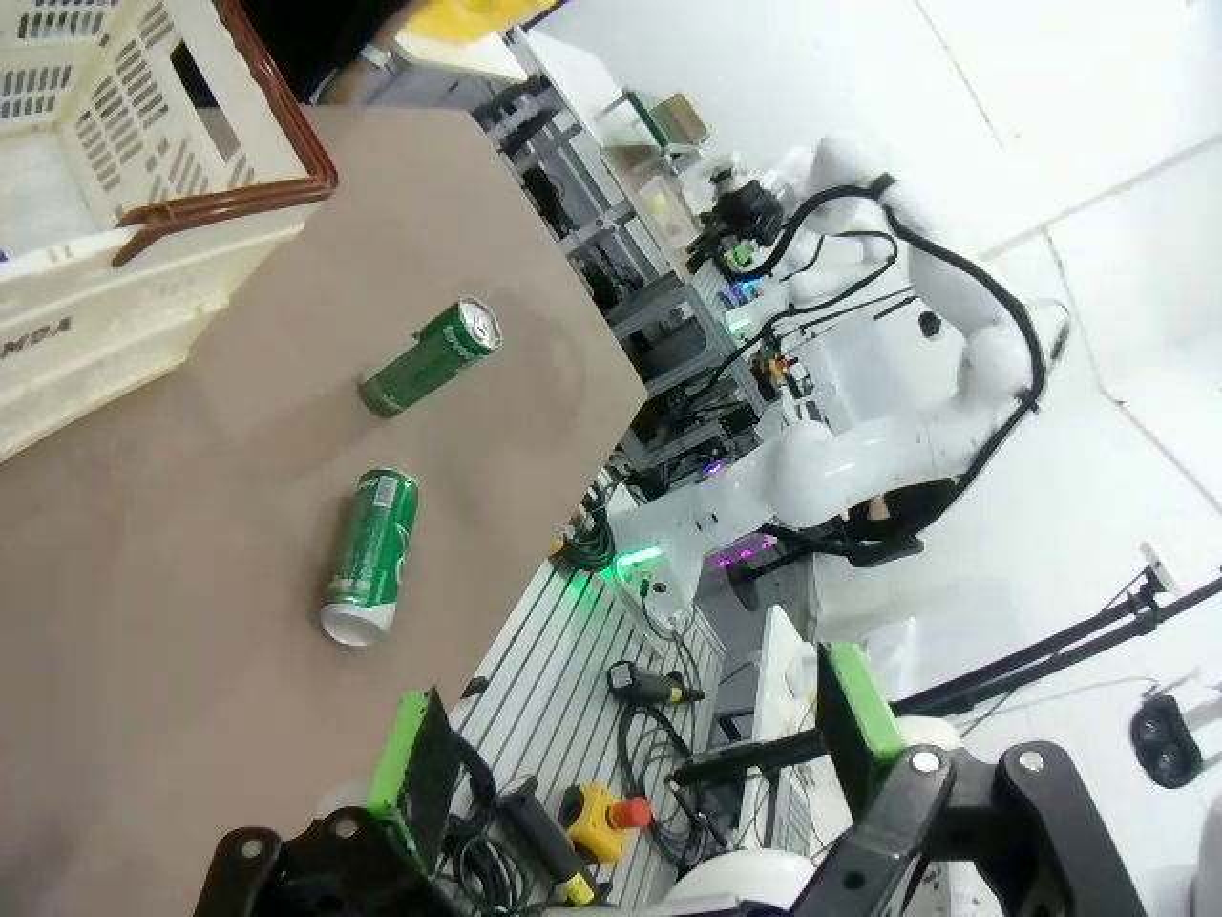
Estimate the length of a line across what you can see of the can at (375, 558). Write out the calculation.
Physical span ~ 5.1 cm
Edge pixels: (342, 551), (404, 565)
Apparent span = sqrt((404 - 342)**2 + (565 - 551)**2) = 64 px
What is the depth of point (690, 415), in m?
3.158
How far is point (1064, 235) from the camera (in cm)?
361.0
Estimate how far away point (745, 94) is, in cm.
364.7
